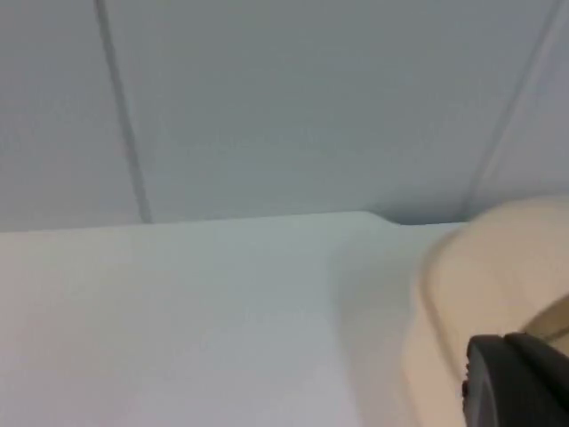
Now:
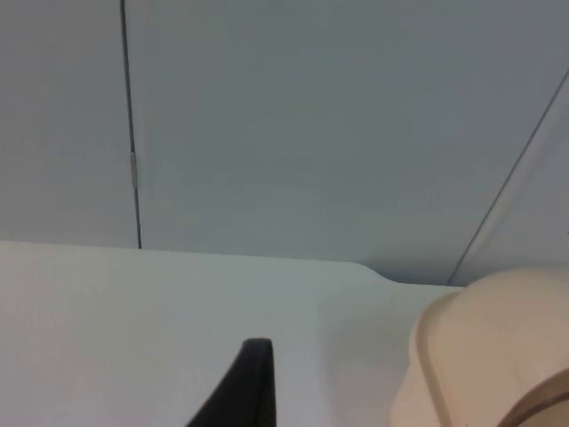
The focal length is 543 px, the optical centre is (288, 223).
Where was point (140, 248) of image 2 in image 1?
[144, 223]
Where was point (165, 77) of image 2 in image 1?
[141, 48]
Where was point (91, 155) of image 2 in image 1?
[82, 136]
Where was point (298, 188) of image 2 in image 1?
[292, 143]
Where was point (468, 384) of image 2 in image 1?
[473, 320]
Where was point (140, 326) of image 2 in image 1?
[155, 297]
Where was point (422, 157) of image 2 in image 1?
[414, 96]
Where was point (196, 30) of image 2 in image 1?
out of view
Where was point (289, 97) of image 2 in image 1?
[269, 52]
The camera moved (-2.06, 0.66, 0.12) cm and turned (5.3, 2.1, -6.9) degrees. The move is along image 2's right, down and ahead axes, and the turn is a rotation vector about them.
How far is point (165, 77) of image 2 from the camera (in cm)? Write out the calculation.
Match in image 1: (141, 48)
Lens distortion: small
Without the rotation = (141, 48) rotated by (-5.3, -2.1, 6.9) degrees = (143, 83)
Disparity in x = 143 - 165 = -22 px
Pixels from centre = 143 - 288 = -145 px
Depth = (focal length * move right - pixels from centre * move ahead) / disparity = (543 * (-2.06) - (-145) * 0.12) / (-22) = (-1118.58 - (-17.4)) / (-22) = -1101.18 / (-22) = 50.1 cm
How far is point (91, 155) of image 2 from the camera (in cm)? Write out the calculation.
Match in image 1: (82, 136)
Lens distortion: small
Without the rotation = (82, 136) rotated by (-5.3, -2.1, 6.9) degrees = (71, 161)
Disparity in x = 71 - 91 = -20 px
Pixels from centre = 71 - 288 = -217 px
Depth = (focal length * move right - pixels from centre * move ahead) / disparity = (543 * (-2.06) - (-217) * 0.12) / (-20) = (-1118.58 - (-26.04)) / (-20) = -1092.54 / (-20) = 54.6 cm
